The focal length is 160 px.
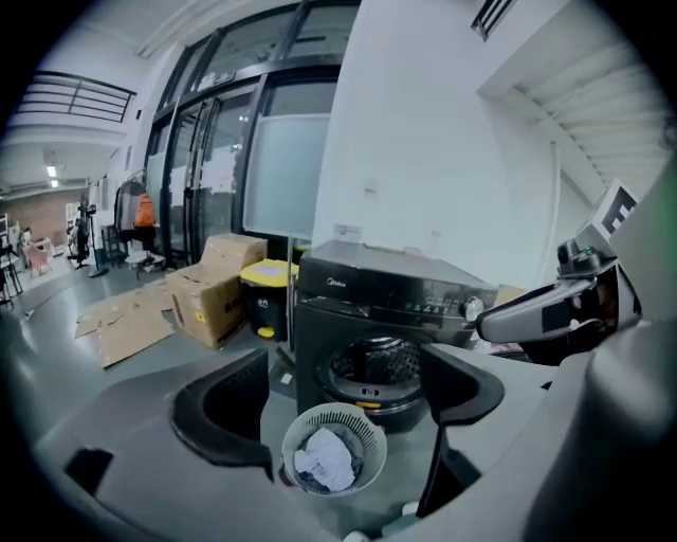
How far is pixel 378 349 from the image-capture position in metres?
0.888

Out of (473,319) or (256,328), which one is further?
(256,328)

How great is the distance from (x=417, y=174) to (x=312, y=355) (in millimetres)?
1248

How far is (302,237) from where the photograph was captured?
4.966ft

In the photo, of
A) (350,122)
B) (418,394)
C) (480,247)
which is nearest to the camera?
(418,394)

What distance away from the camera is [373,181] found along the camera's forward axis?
1030 millimetres

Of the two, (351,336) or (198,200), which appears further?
(198,200)

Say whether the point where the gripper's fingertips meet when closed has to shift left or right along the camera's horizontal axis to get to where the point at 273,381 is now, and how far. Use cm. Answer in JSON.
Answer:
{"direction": "left", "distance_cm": 41.5}

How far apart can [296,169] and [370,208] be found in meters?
0.831

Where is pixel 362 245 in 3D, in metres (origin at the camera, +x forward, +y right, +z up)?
(0.774, 0.101, 0.125)

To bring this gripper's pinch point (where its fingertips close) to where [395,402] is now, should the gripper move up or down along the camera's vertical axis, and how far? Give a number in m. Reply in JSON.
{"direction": "down", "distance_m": 0.486}

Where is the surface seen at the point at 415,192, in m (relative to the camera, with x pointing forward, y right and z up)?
(1.018, 0.524, 0.560)

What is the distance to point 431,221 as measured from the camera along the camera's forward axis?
42.06 inches

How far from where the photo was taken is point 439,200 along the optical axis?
1011 mm

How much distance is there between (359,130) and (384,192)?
488 mm

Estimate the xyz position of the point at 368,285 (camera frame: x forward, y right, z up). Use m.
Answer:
(0.381, 0.065, -0.035)

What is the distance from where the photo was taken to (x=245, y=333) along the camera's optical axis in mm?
1118

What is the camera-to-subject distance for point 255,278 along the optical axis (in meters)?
0.957

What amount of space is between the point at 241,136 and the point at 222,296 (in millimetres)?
1623

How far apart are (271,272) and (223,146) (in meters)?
1.635

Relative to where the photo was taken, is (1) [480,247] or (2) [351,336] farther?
(1) [480,247]

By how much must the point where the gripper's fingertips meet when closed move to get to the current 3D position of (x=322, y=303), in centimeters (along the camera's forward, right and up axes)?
(30.3, -5.9, -3.2)

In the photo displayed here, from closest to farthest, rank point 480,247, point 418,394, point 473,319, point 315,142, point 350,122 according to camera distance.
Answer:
1. point 473,319
2. point 418,394
3. point 350,122
4. point 480,247
5. point 315,142

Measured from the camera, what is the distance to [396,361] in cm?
76.3

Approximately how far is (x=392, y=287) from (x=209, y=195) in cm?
216.5

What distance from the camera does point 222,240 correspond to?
113.2 centimetres

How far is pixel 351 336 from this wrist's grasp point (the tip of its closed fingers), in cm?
34.7
